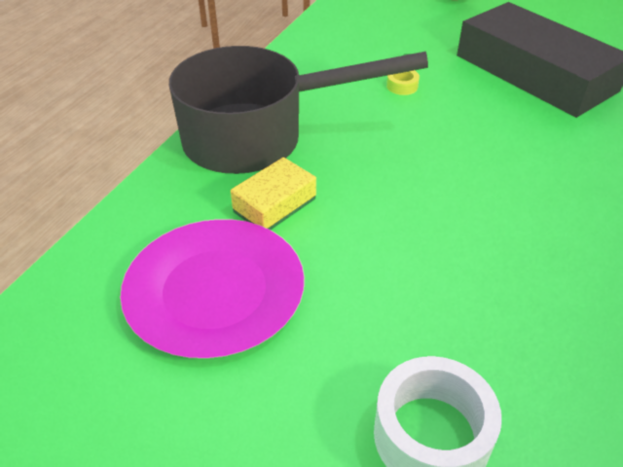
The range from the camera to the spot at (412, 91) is 96.7 centimetres.
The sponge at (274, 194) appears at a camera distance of 74.6 centimetres.
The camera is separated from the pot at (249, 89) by 92.8 centimetres.
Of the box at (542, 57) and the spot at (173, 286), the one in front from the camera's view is the spot at (173, 286).
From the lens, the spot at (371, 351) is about 63.1 centimetres away.
